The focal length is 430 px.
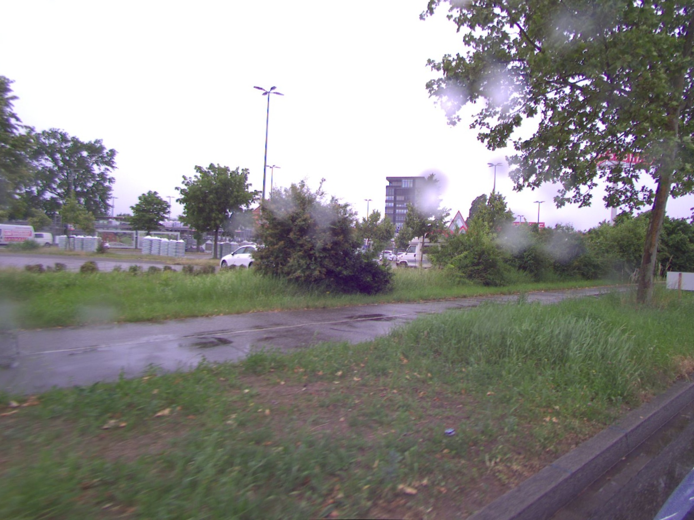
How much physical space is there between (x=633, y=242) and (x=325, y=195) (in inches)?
831

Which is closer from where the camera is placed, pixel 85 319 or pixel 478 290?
pixel 85 319

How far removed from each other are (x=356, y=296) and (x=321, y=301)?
162cm

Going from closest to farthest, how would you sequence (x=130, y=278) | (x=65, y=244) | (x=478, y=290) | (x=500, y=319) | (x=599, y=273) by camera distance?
(x=500, y=319) < (x=130, y=278) < (x=478, y=290) < (x=599, y=273) < (x=65, y=244)

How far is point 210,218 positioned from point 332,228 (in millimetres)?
22226

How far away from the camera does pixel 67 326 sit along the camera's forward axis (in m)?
7.71

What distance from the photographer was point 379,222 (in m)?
56.2

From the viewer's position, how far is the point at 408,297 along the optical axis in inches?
521

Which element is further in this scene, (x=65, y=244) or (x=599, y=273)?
(x=65, y=244)

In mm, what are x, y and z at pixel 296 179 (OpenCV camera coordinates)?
(-1729, -2663, 14801)

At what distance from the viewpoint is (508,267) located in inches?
718

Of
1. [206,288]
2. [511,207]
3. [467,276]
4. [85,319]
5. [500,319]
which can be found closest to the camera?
[500,319]

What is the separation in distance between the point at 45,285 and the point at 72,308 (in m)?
3.98

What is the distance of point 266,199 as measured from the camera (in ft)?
44.9

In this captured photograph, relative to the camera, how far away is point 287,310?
1049 cm

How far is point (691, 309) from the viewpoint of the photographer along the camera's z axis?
314 inches

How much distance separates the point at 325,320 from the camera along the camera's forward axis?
9.02 m

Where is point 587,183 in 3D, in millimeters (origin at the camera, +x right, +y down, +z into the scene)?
(7490, -2311, 13115)

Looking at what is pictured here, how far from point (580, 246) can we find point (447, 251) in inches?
335

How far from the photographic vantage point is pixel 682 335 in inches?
247

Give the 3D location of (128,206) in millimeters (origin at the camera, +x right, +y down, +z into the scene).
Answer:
(-27050, -6447, 54246)

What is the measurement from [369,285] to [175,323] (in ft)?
22.0

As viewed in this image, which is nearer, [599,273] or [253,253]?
[253,253]
